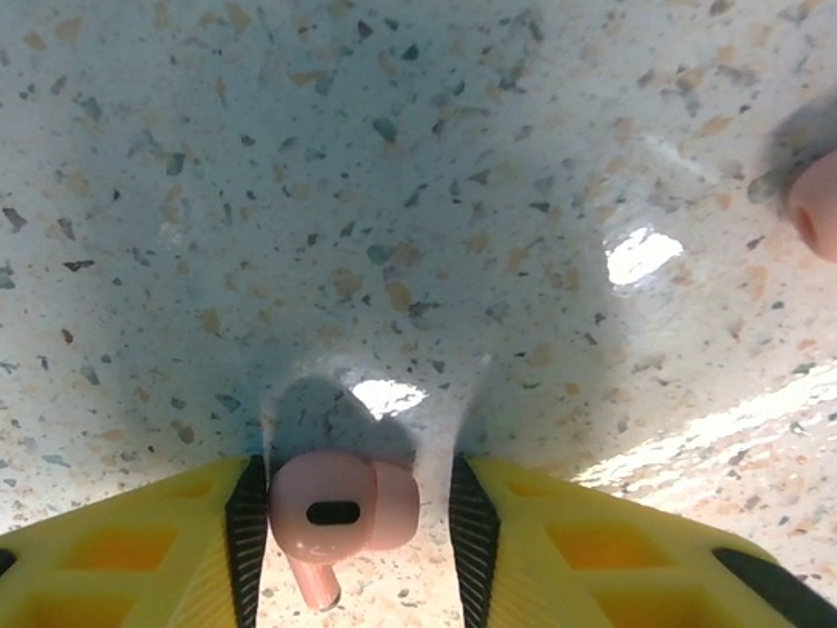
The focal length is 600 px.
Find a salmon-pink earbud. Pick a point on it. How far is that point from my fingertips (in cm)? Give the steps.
Where the fingertips would meet: pixel (358, 488), depth: about 9.3 cm
Salmon-pink earbud: pixel (325, 507), depth: about 8.6 cm
Forward = object depth - fingertip depth = 8.6 - 9.3 = -0.7 cm
Right of the fingertips: about -0.5 cm
Down from the fingertips: about 0.0 cm
Straight-line distance = sqrt(forward^2 + right^2 + down^2) = sqrt((-0.7)^2 + (-0.5)^2 + 0.0^2) = 0.9 cm
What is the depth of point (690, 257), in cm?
7.4
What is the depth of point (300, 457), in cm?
8.9
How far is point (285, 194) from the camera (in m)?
0.07
